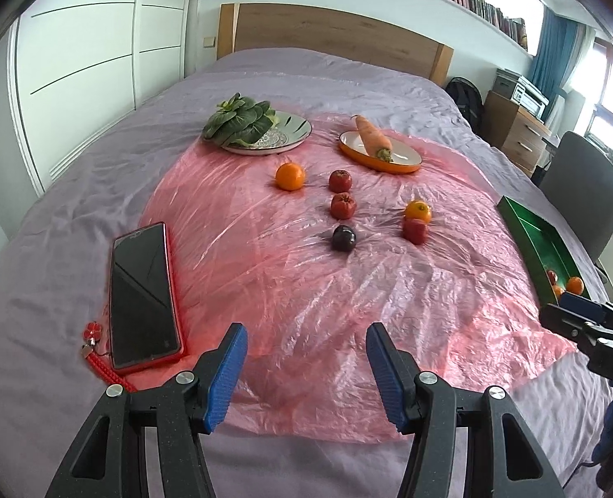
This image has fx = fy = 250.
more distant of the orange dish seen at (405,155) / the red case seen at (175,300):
The orange dish.
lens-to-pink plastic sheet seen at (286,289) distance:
8.4 inches.
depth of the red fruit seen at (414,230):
11.4 inches.
